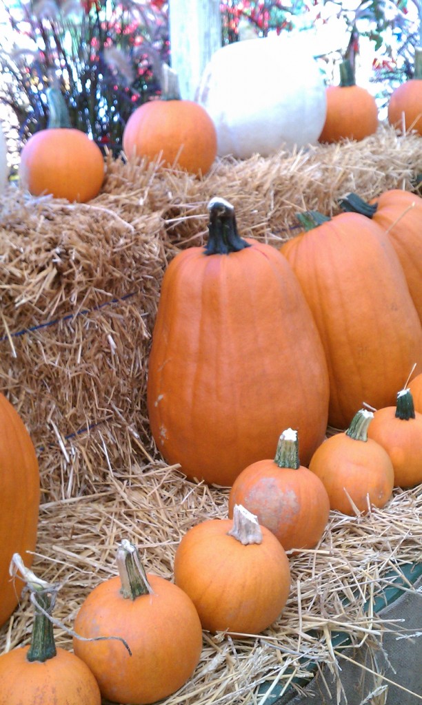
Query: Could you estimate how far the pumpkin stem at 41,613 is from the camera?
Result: Approx. 1.16 m
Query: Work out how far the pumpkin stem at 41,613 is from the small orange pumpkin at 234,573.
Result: Approx. 0.29 m
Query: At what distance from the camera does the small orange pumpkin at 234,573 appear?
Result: Approx. 1.35 m
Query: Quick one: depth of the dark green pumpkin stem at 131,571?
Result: Approx. 1.25 m
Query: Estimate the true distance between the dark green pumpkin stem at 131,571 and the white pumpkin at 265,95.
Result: Approx. 1.32 m
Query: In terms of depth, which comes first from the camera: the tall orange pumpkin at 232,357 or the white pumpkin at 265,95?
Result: The tall orange pumpkin
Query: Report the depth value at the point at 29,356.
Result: Approx. 1.60 m
